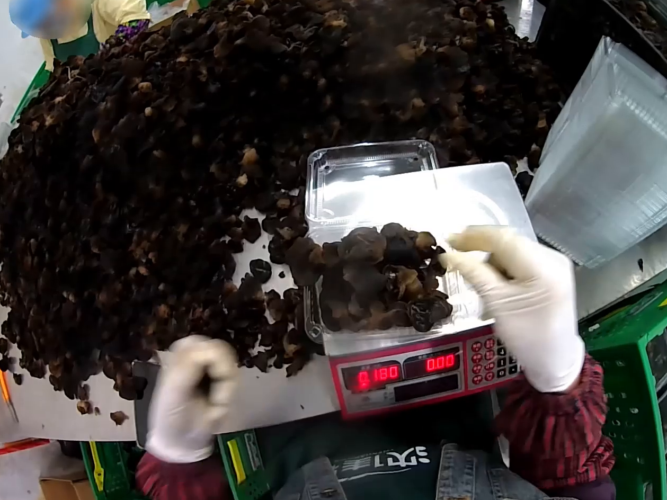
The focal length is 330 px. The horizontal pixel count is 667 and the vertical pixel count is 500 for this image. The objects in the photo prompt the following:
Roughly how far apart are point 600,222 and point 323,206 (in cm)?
39.7

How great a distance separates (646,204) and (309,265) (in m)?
0.42

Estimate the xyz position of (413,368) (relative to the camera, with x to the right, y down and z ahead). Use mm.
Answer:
(100, 150, 383)

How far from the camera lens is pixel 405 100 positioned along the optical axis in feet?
1.55

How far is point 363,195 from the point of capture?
1.436 feet

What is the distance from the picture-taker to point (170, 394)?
245 mm

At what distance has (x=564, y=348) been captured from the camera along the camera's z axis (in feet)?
0.54

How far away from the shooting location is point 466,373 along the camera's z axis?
0.38 meters

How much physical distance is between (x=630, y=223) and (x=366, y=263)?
36.6 cm

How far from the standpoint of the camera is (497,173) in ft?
1.35

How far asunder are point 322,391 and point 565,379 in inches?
13.62

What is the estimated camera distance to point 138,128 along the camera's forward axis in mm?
454

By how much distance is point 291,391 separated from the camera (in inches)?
17.72

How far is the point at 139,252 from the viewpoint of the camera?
1.729ft

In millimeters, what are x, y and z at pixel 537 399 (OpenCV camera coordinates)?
(157, 116, 197)

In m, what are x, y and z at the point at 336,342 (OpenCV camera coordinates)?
(0.003, 0.105, 0.363)
